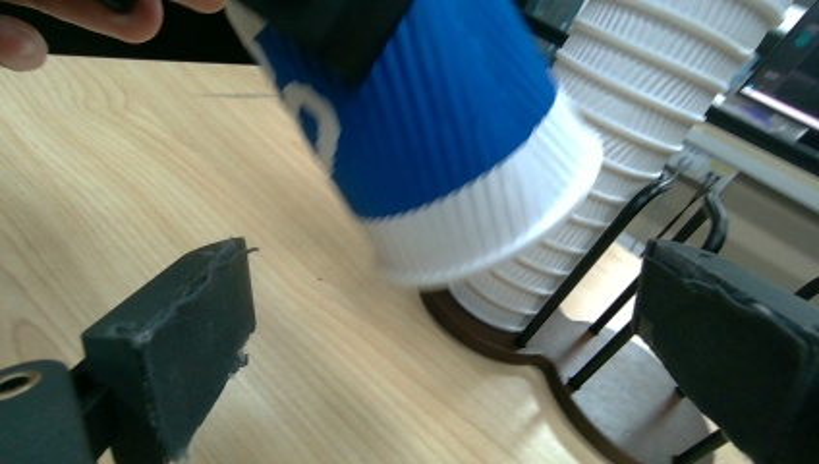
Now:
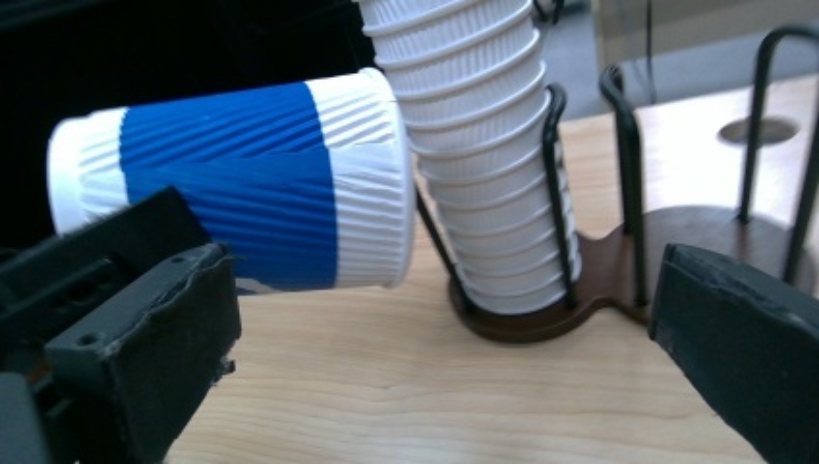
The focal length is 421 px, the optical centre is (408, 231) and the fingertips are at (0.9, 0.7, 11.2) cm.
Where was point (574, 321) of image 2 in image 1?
[512, 357]
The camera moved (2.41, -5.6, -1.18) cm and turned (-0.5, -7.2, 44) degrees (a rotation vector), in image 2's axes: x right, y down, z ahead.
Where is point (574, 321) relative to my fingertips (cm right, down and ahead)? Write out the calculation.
Match in image 1: (512, 357)
Lens distortion: small
With the camera's turn undone = (512, 357) rotated by (0.5, 7.2, -44) degrees = (626, 227)
Shift in y = 227 − 321 = -94 px
Pixels from centre = 227 − 231 = -4 px
Depth = (focal length × move down − pixels from centre × move ahead) ÷ shift = (421 × (-5.6) − (-4) × (-1.18)) ÷ (-94) = (-2357.6 − 4.72) ÷ (-94) = -2362.32 ÷ (-94) = 25.1 cm
Right of the camera = (x − centre x) × depth ÷ focal length = (574 − 408) × 25.1 ÷ 421 = 9.9 cm
Down from the camera = (y − centre y) × depth ÷ focal length = (321 − 231) × 25.1 ÷ 421 = 5.4 cm
Offset = (right, down, depth) − fingertips = (9.9, 5.4, 25.1) − (0.9, 0.7, 11.2) = (9.0, 4.7, 13.9) cm
If I closed now, would that point be between the fingertips? no
